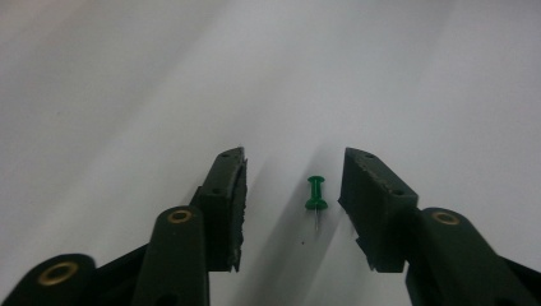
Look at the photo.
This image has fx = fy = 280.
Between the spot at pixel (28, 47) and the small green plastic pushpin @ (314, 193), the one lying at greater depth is the spot at pixel (28, 47).
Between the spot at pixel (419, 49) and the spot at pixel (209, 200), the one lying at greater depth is the spot at pixel (419, 49).
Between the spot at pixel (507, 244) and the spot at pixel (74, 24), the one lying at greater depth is the spot at pixel (74, 24).
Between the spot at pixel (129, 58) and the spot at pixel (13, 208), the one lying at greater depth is the spot at pixel (129, 58).
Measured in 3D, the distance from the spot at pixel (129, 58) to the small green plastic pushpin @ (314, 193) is 12 cm.
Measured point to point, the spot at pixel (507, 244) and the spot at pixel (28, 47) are 25 cm apart.
